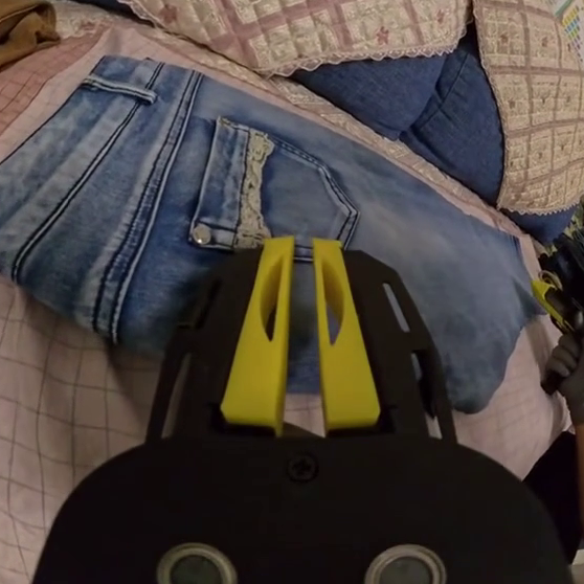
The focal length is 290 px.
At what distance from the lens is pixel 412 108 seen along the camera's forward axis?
0.61 meters

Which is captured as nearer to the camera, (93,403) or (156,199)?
(93,403)

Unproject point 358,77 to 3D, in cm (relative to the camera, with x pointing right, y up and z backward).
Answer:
(14.0, 44.7, -50.3)

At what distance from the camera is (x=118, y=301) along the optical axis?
6.10 inches

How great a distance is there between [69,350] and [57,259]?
0.06 meters

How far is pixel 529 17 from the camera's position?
1.386 feet

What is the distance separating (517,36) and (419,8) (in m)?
0.40

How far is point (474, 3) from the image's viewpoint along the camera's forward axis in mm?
421

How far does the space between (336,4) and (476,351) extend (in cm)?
63.1

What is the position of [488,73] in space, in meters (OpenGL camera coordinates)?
(0.553, 0.585, -0.554)

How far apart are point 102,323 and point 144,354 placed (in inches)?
1.33

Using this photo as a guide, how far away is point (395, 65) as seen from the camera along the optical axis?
19.28 inches

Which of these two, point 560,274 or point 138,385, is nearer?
point 138,385

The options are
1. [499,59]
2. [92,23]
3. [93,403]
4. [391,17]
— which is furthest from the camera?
[499,59]

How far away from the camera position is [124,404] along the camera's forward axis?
6.20 inches

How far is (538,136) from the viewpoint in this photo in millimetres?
680

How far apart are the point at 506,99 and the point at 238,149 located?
0.84 meters

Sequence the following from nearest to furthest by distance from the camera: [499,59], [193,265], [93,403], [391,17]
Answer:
[93,403]
[193,265]
[391,17]
[499,59]

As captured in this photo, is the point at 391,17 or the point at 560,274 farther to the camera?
the point at 560,274

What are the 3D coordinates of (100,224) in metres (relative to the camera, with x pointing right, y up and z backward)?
(-0.129, 0.041, -0.171)

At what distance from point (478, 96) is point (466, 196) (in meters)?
0.31

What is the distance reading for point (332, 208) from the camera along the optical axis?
0.34 meters

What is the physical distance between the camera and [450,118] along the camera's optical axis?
653 millimetres
